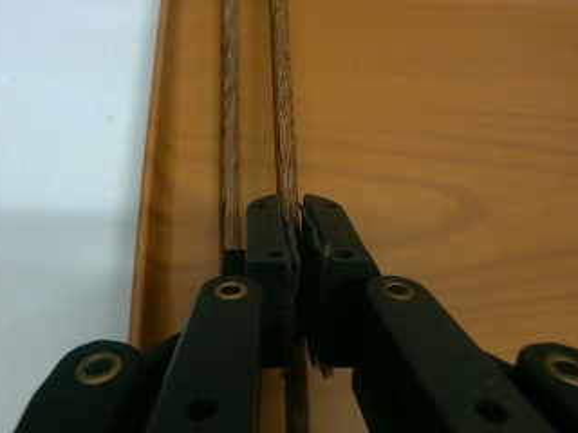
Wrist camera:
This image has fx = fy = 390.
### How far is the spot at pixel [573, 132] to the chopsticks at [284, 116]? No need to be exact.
about 14 cm

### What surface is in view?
An orange-brown wood-grain surface with a raised edge, beside a white surface.

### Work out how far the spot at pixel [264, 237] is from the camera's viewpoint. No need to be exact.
about 9 cm

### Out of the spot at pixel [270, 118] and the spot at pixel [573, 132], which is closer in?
the spot at pixel [270, 118]

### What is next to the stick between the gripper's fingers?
Another thin brown stick is to its left.

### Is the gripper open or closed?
The gripper is nearly closed, with its fingers close together around a thin brown stick.

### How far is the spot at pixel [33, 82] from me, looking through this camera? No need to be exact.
about 14 cm

